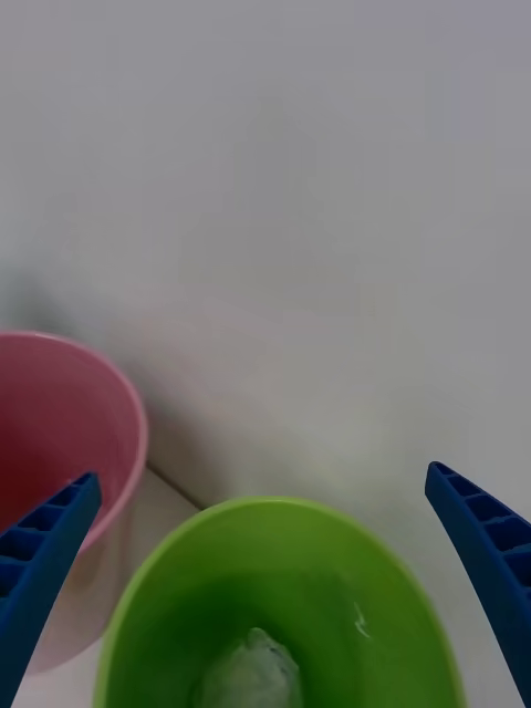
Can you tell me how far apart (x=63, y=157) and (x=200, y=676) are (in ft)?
1.334

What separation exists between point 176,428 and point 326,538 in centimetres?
21.3

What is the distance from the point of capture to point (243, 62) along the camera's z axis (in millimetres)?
228

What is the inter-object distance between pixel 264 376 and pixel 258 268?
0.284 ft

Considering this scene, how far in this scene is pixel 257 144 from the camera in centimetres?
24.8

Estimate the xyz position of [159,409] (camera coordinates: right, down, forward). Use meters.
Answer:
(-0.100, 0.052, 0.431)

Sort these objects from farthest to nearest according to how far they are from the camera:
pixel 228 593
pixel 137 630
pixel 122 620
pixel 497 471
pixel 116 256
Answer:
pixel 116 256, pixel 228 593, pixel 497 471, pixel 137 630, pixel 122 620

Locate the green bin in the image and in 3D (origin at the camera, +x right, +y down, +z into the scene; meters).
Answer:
[276,597], at (0.011, 0.174, 0.312)

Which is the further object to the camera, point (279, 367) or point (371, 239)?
point (279, 367)

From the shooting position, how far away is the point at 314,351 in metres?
0.302

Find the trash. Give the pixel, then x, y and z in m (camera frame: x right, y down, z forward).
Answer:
(258, 670), at (-0.002, 0.235, 0.322)

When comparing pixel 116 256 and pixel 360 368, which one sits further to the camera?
pixel 116 256

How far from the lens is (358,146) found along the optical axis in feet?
0.726

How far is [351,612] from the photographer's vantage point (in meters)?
0.277

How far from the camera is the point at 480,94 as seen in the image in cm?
18.5

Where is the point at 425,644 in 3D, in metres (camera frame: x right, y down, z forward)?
(0.088, 0.153, 0.229)

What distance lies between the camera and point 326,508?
0.258m

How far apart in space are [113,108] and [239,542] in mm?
294

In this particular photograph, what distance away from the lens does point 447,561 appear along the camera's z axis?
32.1cm
